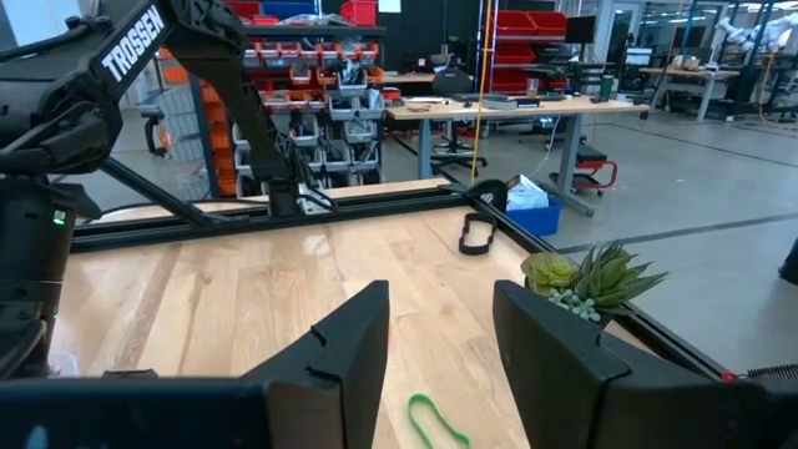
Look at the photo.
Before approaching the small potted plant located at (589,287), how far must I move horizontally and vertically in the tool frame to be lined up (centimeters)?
Go 17.9cm to the right and 14.5cm down.

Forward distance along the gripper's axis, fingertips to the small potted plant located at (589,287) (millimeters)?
That'd be 265mm.

